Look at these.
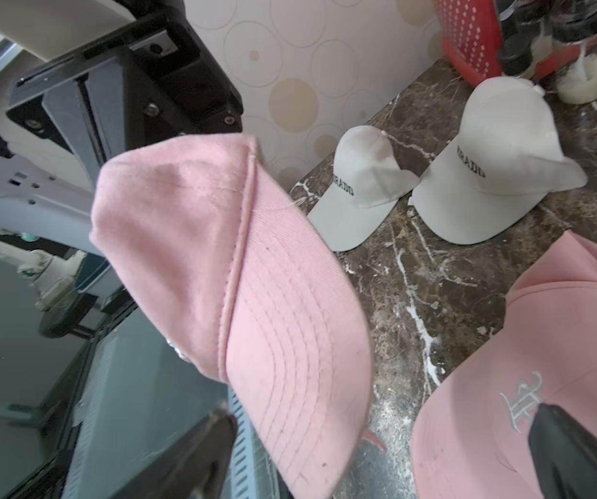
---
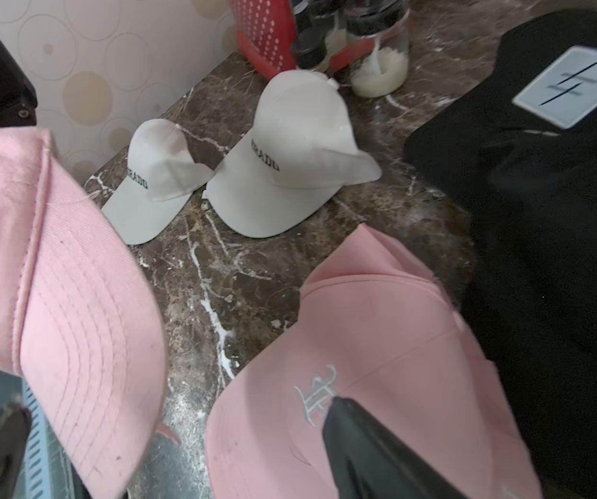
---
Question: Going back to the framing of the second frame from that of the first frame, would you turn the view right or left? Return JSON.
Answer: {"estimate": "right"}

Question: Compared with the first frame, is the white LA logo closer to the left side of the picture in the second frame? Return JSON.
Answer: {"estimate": "yes"}

